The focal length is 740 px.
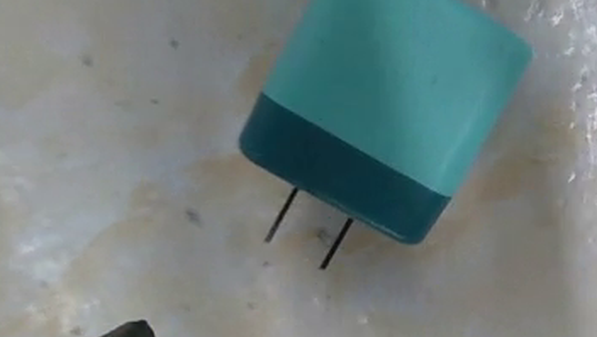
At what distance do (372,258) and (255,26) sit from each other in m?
0.057

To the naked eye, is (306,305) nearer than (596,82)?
No

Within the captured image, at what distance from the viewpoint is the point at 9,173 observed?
177 millimetres

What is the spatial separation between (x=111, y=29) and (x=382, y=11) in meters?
0.064

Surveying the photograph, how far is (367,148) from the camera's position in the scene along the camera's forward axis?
0.135 m

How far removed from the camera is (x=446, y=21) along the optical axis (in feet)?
0.423

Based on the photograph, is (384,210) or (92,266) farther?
(92,266)

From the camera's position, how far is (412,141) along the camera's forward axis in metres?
0.133

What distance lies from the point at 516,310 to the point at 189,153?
84 mm

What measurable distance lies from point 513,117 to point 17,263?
0.394 feet

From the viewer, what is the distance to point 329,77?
0.134 m

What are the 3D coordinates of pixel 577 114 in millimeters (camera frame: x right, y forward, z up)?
(60, 154, 12)

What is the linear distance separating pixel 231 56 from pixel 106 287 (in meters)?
0.064

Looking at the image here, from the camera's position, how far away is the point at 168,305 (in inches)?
7.07

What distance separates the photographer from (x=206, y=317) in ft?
0.587

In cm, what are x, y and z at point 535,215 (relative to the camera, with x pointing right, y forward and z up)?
(5.4, 16.1, -1.1)

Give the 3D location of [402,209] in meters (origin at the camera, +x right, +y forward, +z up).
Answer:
(0.020, 0.137, -0.008)

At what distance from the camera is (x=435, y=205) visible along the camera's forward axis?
13.7cm

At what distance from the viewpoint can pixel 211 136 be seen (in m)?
0.168

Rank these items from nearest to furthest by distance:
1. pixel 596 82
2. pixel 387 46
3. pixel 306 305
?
1. pixel 387 46
2. pixel 596 82
3. pixel 306 305

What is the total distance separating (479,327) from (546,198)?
3.5cm

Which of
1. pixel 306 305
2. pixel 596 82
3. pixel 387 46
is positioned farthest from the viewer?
pixel 306 305
